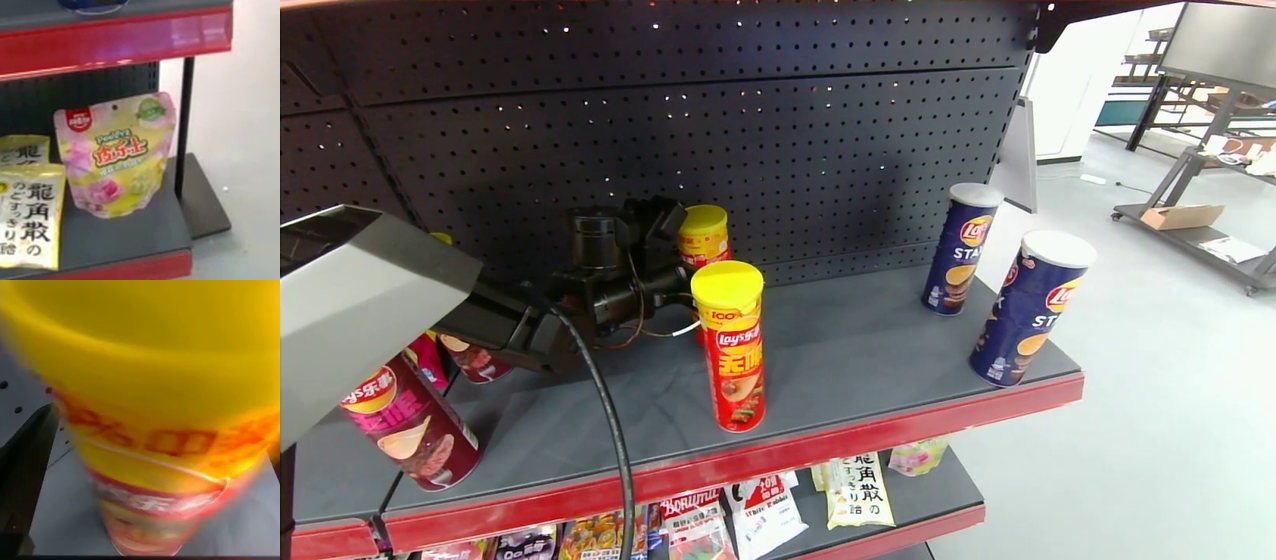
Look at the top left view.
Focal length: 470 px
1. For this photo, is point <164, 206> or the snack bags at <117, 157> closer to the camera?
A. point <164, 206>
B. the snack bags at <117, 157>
B
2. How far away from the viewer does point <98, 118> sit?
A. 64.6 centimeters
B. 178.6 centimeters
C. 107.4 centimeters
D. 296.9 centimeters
A
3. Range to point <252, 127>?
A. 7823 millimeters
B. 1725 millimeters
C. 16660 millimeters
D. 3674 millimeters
B
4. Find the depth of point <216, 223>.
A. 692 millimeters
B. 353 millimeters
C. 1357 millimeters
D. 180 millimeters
C
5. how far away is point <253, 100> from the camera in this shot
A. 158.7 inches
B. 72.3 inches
B
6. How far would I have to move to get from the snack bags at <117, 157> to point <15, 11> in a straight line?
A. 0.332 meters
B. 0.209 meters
A
